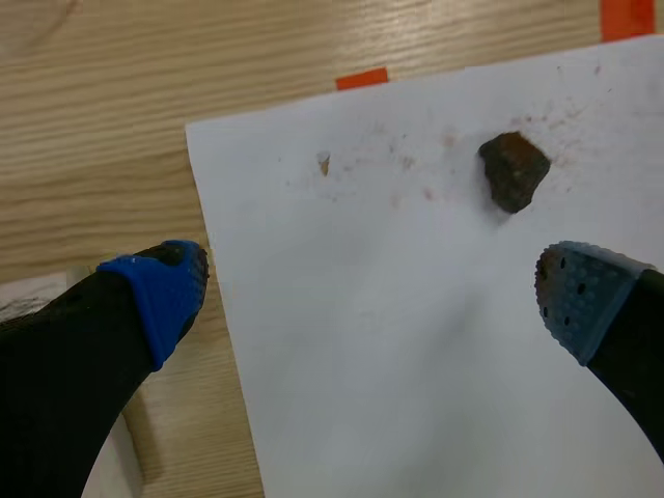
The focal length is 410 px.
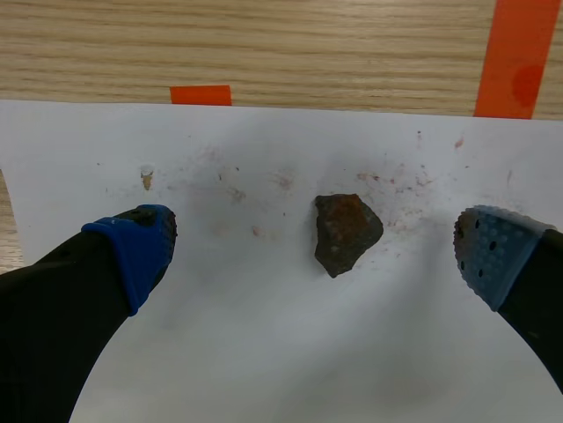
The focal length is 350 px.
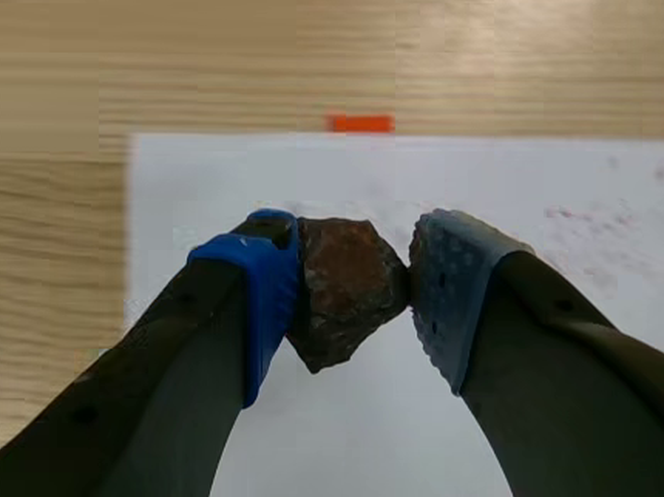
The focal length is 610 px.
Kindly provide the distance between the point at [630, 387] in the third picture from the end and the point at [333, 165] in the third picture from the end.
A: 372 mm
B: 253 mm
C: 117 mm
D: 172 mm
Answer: C: 117 mm
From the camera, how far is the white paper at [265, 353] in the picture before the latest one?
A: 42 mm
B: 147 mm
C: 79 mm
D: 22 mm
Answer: B: 147 mm
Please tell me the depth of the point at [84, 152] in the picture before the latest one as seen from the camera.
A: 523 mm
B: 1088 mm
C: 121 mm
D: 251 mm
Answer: C: 121 mm
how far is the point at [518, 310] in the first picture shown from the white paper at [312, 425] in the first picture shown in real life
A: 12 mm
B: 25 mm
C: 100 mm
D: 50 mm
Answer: C: 100 mm
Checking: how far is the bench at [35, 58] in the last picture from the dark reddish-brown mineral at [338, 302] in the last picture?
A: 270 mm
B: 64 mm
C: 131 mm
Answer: C: 131 mm
